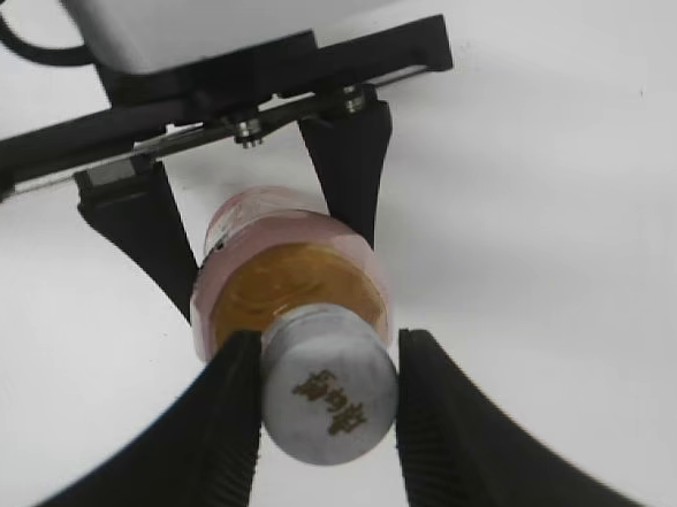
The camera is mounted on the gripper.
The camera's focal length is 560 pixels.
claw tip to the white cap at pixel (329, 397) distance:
1.3cm
